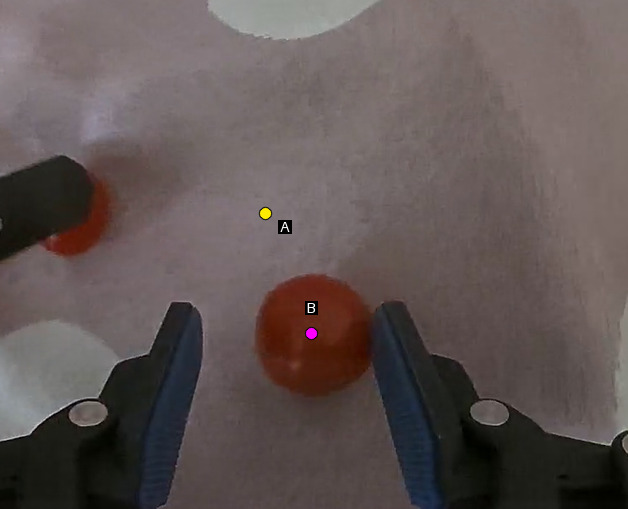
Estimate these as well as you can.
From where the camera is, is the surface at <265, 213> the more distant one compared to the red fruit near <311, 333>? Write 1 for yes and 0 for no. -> 1
